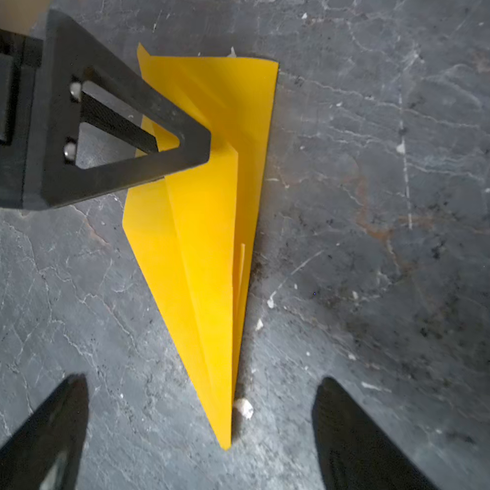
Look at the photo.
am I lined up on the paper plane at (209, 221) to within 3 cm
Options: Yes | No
Yes

